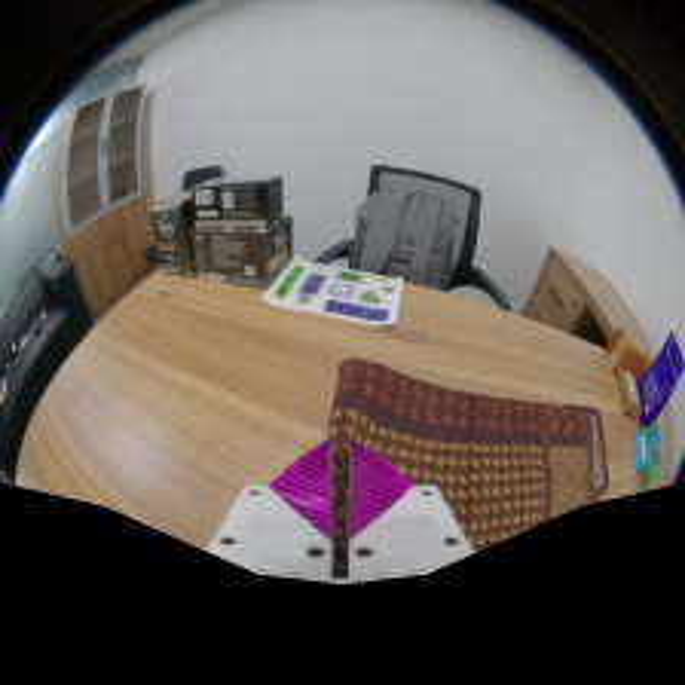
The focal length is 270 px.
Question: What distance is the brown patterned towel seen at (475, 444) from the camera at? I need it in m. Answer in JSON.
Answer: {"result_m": 0.216}

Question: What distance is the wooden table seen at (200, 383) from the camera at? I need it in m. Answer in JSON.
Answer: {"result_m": 0.263}

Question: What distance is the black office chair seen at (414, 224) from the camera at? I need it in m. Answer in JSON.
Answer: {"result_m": 0.734}

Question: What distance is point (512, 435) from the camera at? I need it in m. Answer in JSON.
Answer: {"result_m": 0.221}

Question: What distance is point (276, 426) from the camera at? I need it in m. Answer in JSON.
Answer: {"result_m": 0.239}

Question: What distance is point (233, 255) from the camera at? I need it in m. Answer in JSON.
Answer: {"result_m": 0.366}

